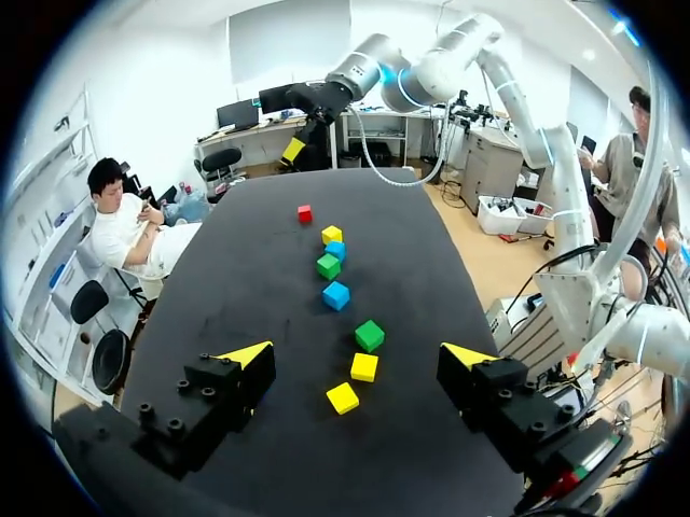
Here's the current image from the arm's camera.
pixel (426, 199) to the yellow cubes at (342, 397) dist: 552 millimetres
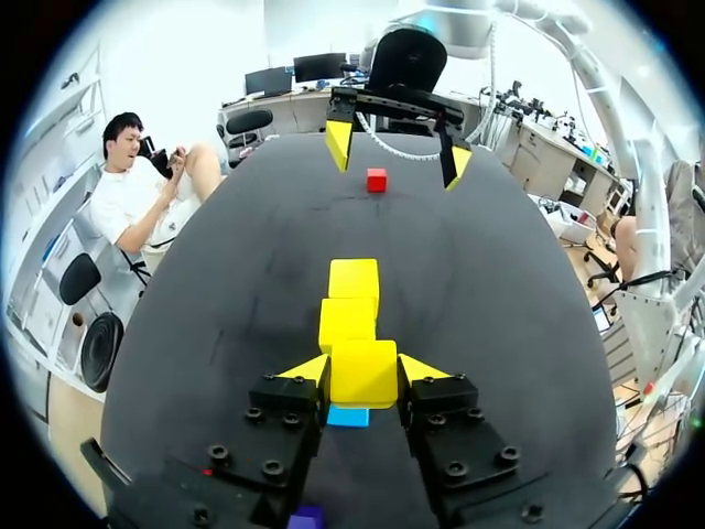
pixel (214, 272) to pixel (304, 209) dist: 165 millimetres
